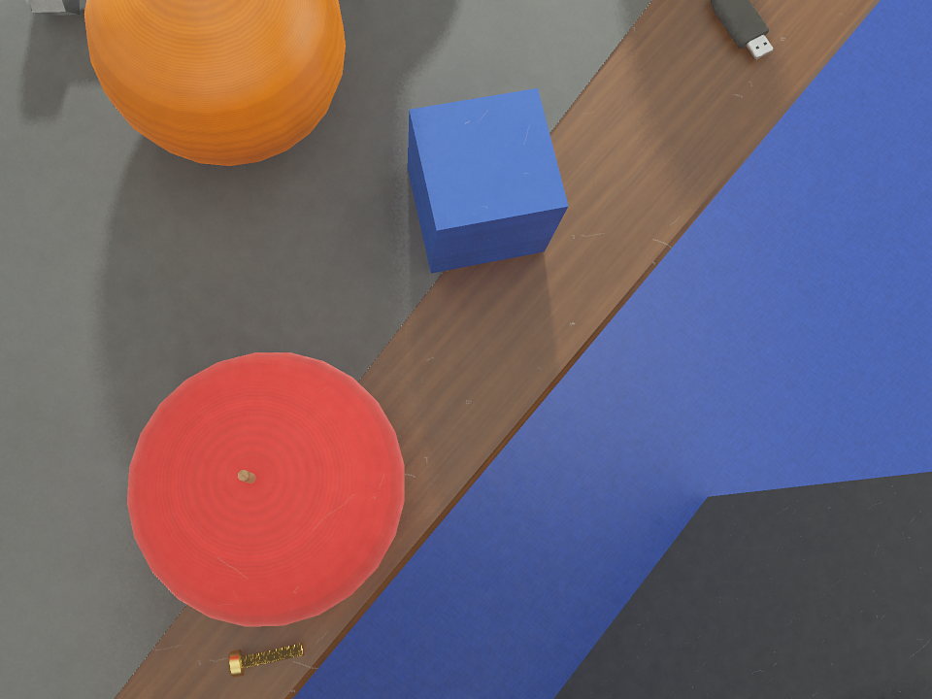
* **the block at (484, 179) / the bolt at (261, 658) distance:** 15.9 centimeters.
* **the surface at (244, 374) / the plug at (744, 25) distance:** 22.6 centimeters.
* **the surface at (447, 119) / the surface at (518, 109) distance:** 2.2 centimeters.
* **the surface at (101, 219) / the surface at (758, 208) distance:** 114.6 centimeters.
